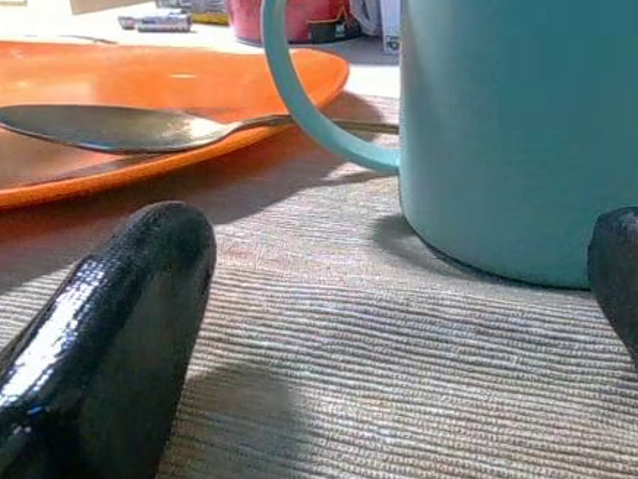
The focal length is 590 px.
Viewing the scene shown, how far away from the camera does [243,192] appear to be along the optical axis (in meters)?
0.17

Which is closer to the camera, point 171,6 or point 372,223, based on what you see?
point 372,223

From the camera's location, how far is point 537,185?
10.9 centimetres

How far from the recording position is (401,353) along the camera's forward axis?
0.345 ft

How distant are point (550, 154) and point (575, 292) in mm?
30

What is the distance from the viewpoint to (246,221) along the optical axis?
154 millimetres

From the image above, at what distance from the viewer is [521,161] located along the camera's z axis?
109mm

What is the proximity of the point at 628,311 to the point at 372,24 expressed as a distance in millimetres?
322

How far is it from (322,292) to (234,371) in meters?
0.03

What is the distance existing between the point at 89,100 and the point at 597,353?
0.764ft

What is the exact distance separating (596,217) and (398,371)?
0.05 metres

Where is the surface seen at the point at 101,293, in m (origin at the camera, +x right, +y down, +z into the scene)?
(-0.025, 0.006, 0.070)

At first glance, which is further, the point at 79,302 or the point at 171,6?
the point at 171,6

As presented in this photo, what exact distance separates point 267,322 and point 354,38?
1.080 ft

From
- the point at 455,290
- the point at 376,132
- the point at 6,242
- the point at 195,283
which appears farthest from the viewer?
the point at 376,132

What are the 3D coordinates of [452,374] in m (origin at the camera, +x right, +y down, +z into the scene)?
(0.022, 0.022, 0.099)

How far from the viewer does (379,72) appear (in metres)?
0.32

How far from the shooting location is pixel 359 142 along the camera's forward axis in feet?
0.50

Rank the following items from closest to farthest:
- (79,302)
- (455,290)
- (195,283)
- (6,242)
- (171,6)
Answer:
(79,302) < (195,283) < (455,290) < (6,242) < (171,6)

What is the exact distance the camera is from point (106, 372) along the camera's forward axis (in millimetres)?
64

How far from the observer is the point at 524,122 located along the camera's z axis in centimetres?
10.5

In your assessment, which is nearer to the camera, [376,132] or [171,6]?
[376,132]

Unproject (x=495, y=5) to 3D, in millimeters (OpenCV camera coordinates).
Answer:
(31, -41, 99)
